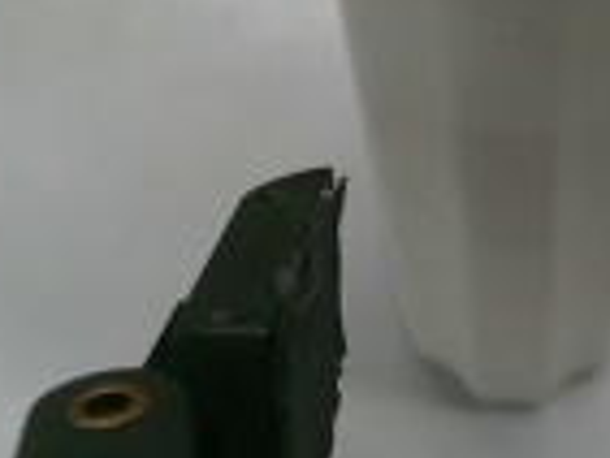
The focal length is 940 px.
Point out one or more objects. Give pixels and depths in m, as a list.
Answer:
- white bottle [516,23]: 0.111 m

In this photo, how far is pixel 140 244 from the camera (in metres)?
0.223

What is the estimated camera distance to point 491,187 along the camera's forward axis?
13.6 cm

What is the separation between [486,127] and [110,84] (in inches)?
5.81

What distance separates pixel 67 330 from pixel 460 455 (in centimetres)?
9.0

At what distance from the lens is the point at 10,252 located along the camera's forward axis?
22.9 centimetres

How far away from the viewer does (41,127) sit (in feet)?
0.815

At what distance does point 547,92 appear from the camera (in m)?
0.120

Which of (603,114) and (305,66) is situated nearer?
(603,114)

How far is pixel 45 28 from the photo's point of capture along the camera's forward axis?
0.269 metres

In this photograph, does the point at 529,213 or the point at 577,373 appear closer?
the point at 529,213

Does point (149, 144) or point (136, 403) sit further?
point (149, 144)

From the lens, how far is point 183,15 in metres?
0.261

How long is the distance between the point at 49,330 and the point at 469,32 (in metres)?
0.134

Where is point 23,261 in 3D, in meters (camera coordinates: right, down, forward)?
(-0.063, 0.007, 0.227)

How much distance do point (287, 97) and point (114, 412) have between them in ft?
0.563

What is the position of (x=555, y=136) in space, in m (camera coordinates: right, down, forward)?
(0.035, -0.013, 0.126)

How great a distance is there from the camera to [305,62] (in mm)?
244
